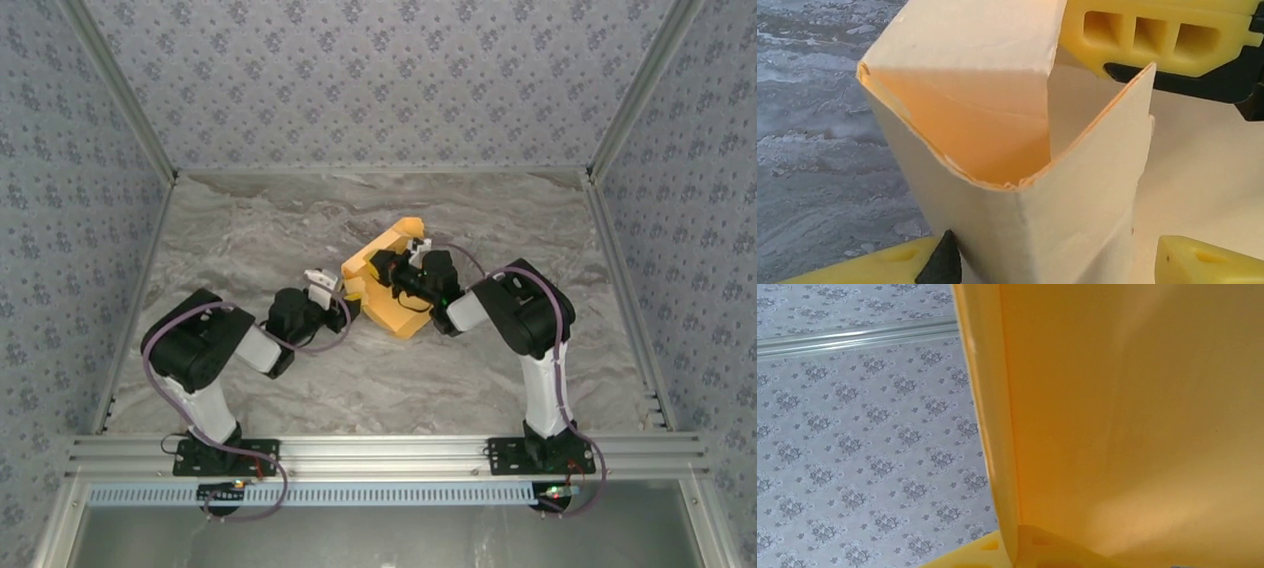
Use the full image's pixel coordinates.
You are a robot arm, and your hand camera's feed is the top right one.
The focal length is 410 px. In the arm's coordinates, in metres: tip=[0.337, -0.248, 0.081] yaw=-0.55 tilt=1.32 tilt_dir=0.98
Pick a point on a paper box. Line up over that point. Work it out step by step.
Paper box: at (991, 62)
Where the gripper would land: (1054, 258)
Offset right in the picture ≈ -0.018 m
Offset up in the picture ≈ 0.016 m
Picture right, in the arm's axes = (cos(yaw), sin(yaw)) = (cos(-0.55), sin(-0.55)) = (0.853, -0.523)
Picture up, in the arm's axes = (-sin(yaw), cos(yaw)) = (0.523, 0.853)
Move = offset right * picture right + offset up * picture up = -0.018 * (0.853, -0.523) + 0.016 * (0.523, 0.853) = (-0.007, 0.023) m
New position = tip + move = (0.337, -0.248) + (-0.007, 0.023) = (0.330, -0.225) m
Length of the move = sqrt((-0.007)^2 + 0.023^2) = 0.024 m
Lined up already (within 0.02 m)? 0.024 >= 0.02, so no
